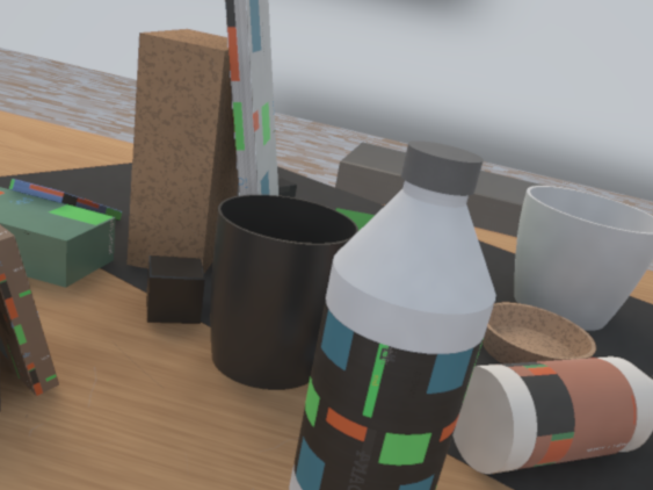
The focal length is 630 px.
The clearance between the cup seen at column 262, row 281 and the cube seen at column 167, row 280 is 1.9 cm.
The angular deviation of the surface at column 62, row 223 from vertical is 90 deg.
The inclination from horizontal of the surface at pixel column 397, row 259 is 58 deg.
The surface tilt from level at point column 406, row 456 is 90 deg.
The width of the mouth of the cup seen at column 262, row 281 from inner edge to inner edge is 8.1 cm.
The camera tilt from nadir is 70 deg.
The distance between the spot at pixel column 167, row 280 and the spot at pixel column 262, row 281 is 10.0 cm.
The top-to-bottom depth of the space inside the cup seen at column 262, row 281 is 9.6 cm.
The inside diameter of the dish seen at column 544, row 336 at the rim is 8.3 cm.
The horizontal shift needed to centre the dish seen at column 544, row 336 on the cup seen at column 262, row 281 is 21.2 cm.
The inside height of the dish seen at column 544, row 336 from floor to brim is 1.7 cm.
